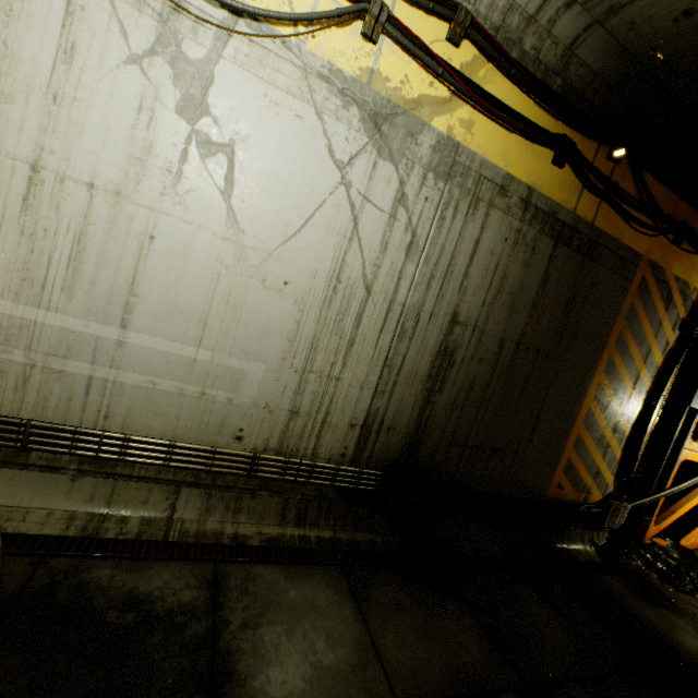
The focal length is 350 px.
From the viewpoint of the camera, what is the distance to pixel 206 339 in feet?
12.6

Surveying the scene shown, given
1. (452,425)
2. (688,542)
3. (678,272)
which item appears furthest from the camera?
(688,542)

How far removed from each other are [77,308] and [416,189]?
391cm

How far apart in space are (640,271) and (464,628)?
6.05 metres

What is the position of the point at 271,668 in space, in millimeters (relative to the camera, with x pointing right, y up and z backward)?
(-637, -2607, -2852)

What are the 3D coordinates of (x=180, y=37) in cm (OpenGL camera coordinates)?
(-157, 290, -325)

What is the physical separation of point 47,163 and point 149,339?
5.79ft

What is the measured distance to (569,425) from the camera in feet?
19.9

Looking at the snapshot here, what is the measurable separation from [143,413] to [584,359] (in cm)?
653

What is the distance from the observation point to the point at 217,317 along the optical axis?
3.85 m

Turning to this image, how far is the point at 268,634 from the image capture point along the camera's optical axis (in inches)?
123

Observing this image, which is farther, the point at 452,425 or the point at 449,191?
the point at 452,425

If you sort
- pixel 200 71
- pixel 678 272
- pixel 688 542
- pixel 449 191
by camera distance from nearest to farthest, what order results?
pixel 200 71
pixel 449 191
pixel 678 272
pixel 688 542

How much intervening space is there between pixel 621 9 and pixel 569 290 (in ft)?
10.9

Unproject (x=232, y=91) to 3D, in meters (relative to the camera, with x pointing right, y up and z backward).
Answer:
(-1.15, 2.56, -3.46)

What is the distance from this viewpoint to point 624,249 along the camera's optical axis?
564 centimetres

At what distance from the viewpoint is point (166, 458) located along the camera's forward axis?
3.93 metres

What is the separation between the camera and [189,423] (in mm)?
3975

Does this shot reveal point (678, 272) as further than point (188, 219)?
Yes

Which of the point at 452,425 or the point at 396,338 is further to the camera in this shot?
the point at 452,425

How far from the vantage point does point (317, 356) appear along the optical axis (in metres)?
4.31

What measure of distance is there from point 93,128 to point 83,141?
5.9 inches

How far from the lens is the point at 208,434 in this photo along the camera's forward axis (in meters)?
4.07
